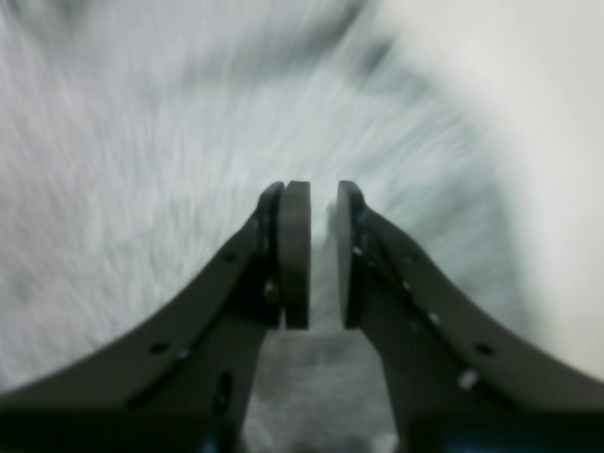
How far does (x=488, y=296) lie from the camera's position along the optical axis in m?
0.152

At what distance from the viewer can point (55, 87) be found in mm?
164

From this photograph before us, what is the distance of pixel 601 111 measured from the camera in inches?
6.01

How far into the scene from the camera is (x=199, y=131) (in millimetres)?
160

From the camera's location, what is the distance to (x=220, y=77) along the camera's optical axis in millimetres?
160

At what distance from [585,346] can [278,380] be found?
0.146 meters

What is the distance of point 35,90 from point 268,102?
0.335 feet

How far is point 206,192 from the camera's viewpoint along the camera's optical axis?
0.523ft

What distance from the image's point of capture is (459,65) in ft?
0.511

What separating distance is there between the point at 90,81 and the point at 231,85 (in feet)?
0.202

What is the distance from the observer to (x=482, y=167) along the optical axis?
154 millimetres

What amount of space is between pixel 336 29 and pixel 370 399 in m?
0.170

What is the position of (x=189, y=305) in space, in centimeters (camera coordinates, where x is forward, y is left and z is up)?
(7.0, 2.1, -1.5)

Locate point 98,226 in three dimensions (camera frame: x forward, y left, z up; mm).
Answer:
(162, 88, 0)

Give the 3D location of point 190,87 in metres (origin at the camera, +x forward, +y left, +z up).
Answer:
(0.161, 0.049, 0.062)

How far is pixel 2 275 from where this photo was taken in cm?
16.4

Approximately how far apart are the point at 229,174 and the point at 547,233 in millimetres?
151

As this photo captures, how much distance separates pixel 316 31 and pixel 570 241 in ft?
0.509
